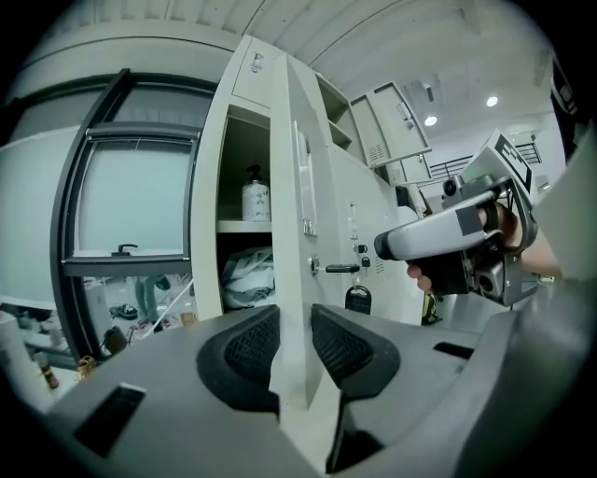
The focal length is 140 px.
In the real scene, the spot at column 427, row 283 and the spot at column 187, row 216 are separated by 0.991 metres, point to point.
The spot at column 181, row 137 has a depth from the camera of 0.648 metres.
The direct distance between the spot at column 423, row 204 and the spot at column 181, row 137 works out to 2.229 metres.
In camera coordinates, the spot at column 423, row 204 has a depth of 1.237 metres.
